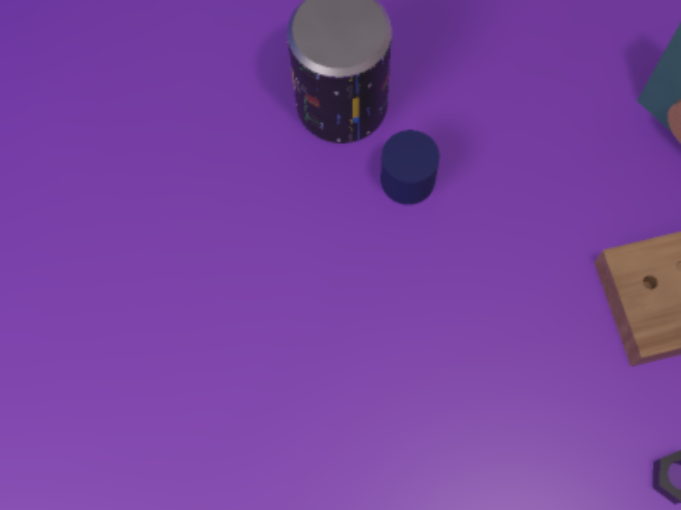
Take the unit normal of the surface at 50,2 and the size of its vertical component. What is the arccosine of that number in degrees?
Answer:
0
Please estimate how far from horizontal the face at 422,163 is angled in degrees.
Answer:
0
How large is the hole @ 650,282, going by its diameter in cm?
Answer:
1.1
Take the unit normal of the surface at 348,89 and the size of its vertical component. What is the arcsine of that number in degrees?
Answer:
0
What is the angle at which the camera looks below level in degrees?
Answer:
70
